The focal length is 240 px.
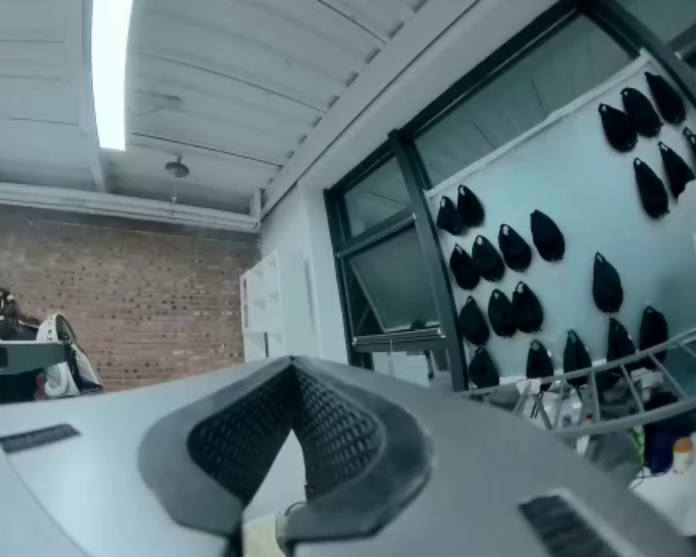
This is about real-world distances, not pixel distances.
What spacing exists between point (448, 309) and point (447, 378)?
22.29 inches

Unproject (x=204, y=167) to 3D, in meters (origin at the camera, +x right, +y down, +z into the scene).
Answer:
(-1.439, -1.116, 1.984)

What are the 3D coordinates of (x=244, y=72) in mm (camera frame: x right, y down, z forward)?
(-655, -1398, 1175)

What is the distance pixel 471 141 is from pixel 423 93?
0.47m

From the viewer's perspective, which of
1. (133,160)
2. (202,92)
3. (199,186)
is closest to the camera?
(202,92)

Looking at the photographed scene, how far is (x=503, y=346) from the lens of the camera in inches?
51.57

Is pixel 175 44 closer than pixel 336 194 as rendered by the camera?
Yes

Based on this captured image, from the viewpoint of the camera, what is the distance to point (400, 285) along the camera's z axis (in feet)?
6.57

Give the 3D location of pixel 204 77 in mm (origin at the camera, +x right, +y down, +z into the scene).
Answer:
(-935, -1368, 1103)

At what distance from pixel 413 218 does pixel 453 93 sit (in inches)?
36.91

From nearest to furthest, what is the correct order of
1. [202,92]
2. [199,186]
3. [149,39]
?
1. [149,39]
2. [202,92]
3. [199,186]

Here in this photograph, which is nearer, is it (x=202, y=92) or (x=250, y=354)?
(x=202, y=92)

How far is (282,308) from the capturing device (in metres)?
1.80

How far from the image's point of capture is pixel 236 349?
2.51 metres

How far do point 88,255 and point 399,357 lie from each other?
10.331 feet

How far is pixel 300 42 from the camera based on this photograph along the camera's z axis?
1076 mm

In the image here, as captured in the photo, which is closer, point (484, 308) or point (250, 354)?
point (484, 308)

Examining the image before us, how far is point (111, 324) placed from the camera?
5.505 ft

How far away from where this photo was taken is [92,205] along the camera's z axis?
1.47 m

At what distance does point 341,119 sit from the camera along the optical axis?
166.8 cm

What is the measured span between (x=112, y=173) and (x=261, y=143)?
1674 mm

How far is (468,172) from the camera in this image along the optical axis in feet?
4.64

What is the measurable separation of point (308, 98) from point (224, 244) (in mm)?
1946
